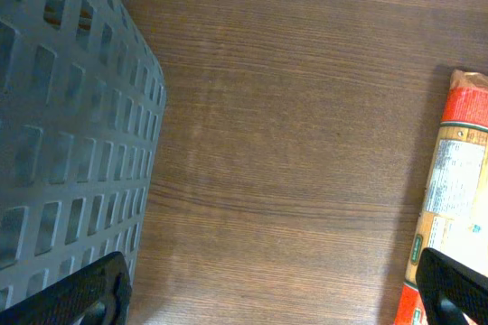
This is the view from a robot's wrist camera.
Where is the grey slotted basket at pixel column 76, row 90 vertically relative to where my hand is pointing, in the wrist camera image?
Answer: 1.3 inches up
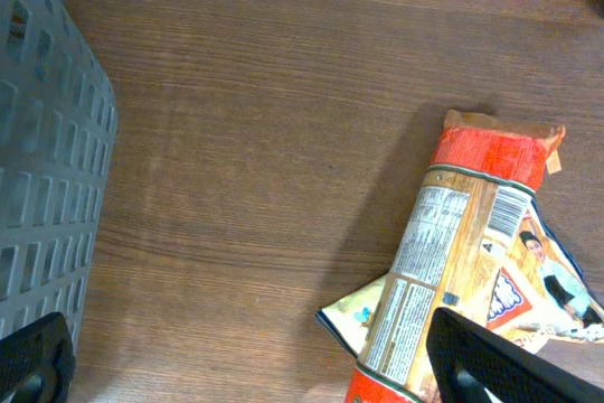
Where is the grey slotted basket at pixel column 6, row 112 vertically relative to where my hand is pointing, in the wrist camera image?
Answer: 1.3 inches up
